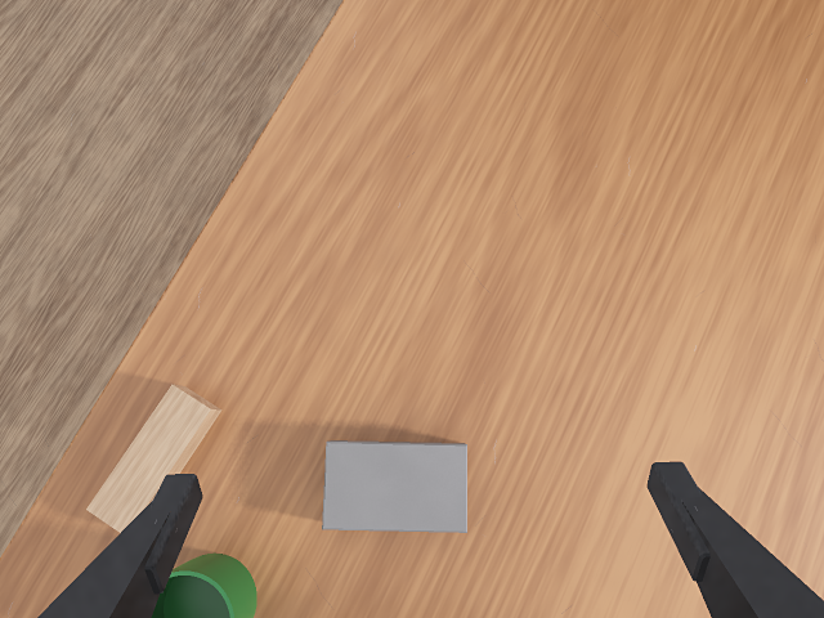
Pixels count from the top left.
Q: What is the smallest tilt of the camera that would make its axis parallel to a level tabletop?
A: 79 degrees
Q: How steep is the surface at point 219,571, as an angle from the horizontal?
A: 89 degrees
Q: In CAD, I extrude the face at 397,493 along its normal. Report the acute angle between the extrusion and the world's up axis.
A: 0 degrees
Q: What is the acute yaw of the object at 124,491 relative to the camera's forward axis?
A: 32 degrees
